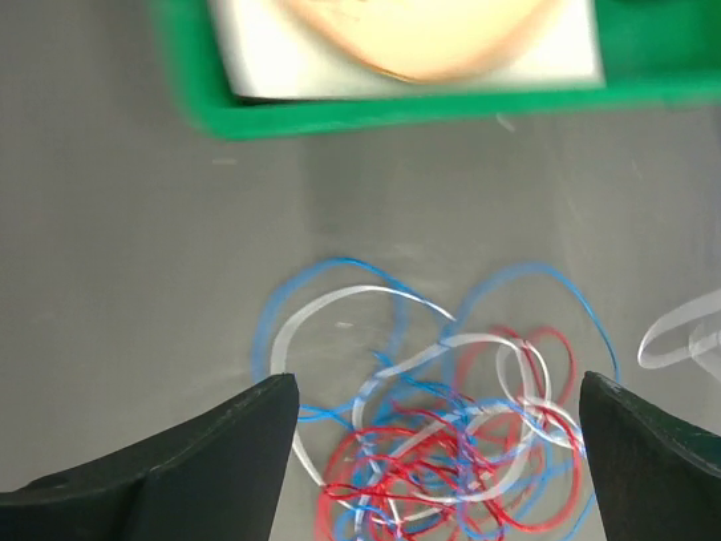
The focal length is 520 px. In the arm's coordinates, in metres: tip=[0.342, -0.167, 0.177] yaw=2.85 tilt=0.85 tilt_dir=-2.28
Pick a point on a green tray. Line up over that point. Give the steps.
Green tray: pixel (671, 52)
Where the gripper would land: (320, 325)
Gap right in the image ≈ 0.249 m
Gap up in the image ≈ 0.182 m
Image right, in the arm's axes = (cos(yaw), sin(yaw)) = (cos(2.85), sin(2.85)) = (-0.958, 0.287)
Image up, in the arm's axes = (-sin(yaw), cos(yaw)) = (-0.287, -0.958)
Move = gap right × image right + gap up × image up = 0.249 × (-0.958, 0.287) + 0.182 × (-0.287, -0.958) = (-0.291, -0.103) m
Target = tip + move = (0.342, -0.167) + (-0.291, -0.103) = (0.051, -0.270) m
Length of the move = √((-0.291)² + (-0.103)²) = 0.309 m
Already lined up (within 0.02 m)? 0.309 ≥ 0.02, so no
